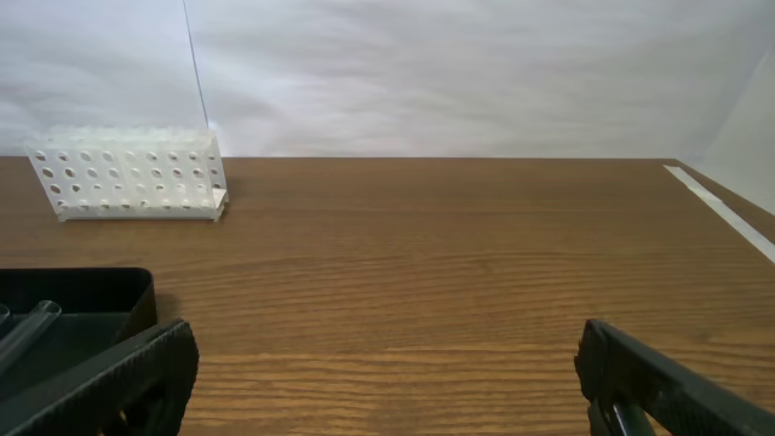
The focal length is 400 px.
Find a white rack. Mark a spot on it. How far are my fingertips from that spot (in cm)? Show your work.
Where the fingertips would meet: at (389, 339), depth ≈ 9.8 cm
White rack: at (138, 173), depth ≈ 42.6 cm
Ahead = object depth - fingertip depth = 42.6 - 9.8 = 32.8 cm
Right of the fingertips ≈ -27.1 cm
Down from the fingertips ≈ -8.1 cm
Straight-line distance = sqrt(ahead^2 + right^2 + down^2) = sqrt(32.8^2 + (-27.1)^2 + (-8.1)^2) = 43.3 cm
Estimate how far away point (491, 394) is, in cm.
28.2
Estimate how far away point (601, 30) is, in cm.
56.3
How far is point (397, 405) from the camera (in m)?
0.27
